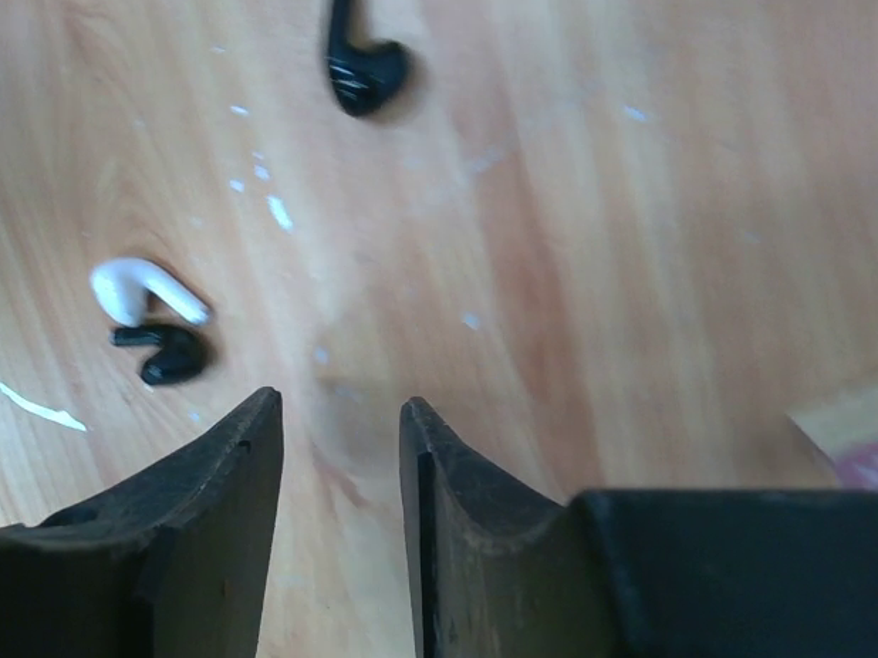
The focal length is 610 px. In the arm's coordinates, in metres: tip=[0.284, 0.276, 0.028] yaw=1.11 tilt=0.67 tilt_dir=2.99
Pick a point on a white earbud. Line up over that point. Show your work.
White earbud: at (124, 277)
Going straight down, the gripper lands at: (352, 388)
Gap right in the image ≈ -0.060 m
Gap up in the image ≈ 0.029 m
Image right, in the arm's axes = (cos(yaw), sin(yaw)) = (cos(1.11), sin(1.11)) = (0.445, 0.896)
Image up, in the arm's axes = (-sin(yaw), cos(yaw)) = (-0.896, 0.445)
Move = gap right × image right + gap up × image up = -0.060 × (0.445, 0.896) + 0.029 × (-0.896, 0.445) = (-0.053, -0.041) m
Target = tip + move = (0.284, 0.276) + (-0.053, -0.041) = (0.231, 0.235) m
Length of the move = √((-0.053)² + (-0.041)²) = 0.067 m
Lined up before moving (within 0.02 m)? 0.067 ≥ 0.02, so no
